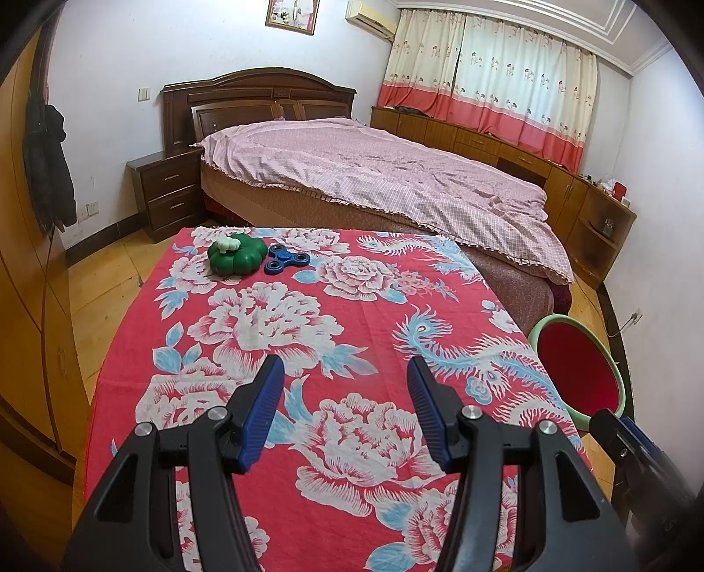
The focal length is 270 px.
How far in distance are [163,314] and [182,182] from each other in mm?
1447

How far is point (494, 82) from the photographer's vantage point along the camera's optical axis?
2107 mm

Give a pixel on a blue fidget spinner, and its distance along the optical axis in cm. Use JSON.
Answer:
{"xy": [286, 261], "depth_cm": 39.9}

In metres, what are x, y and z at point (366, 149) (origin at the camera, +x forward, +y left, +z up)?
(1.548, -0.110, 0.895)

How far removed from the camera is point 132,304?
0.968 ft

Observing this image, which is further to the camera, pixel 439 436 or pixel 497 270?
pixel 497 270

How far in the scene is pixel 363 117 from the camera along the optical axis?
289.0 centimetres

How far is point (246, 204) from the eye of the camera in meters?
1.24

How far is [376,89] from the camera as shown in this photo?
2.75 metres

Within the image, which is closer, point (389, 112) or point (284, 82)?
point (284, 82)

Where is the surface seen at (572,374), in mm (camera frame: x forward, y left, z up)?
(417, -486, -181)

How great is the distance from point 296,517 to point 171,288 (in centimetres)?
33.2

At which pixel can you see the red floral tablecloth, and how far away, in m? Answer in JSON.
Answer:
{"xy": [308, 330], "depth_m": 0.310}

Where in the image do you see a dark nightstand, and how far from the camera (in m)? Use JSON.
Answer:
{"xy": [167, 194], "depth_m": 1.271}

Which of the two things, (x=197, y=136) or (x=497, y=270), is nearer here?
(x=497, y=270)

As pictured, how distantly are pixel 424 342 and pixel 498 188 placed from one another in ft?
4.43

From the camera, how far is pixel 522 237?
0.70 metres

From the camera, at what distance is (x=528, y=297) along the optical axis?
2.238ft

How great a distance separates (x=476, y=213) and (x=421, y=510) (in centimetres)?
84.9

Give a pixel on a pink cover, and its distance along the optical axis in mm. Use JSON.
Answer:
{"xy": [374, 176], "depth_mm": 989}

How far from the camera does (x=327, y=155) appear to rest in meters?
1.31

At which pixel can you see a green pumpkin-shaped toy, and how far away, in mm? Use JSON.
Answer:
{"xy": [238, 255], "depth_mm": 363}
